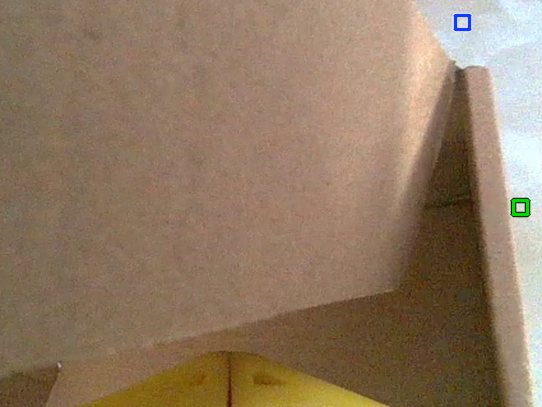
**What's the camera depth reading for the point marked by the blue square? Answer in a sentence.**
The image puts the point marked by the blue square at a depth of 165 millimetres.

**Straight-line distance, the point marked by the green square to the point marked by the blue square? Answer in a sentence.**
The distance from the point marked by the green square to the point marked by the blue square is 64 millimetres.

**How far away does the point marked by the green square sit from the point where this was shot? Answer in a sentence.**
The distance between the lens and the point marked by the green square is 144 millimetres.

